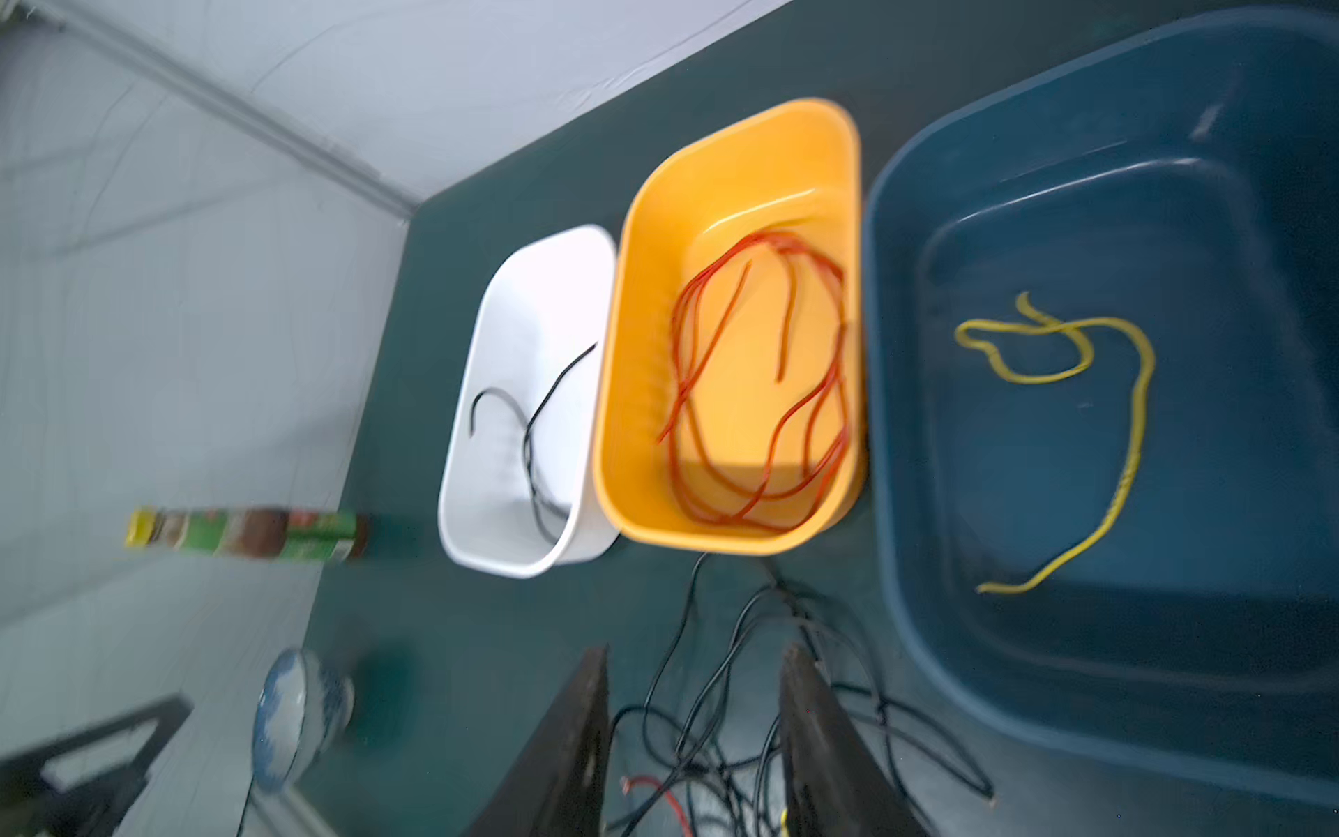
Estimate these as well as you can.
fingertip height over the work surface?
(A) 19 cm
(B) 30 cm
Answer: (A) 19 cm
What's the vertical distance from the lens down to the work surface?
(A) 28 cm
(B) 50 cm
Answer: (A) 28 cm
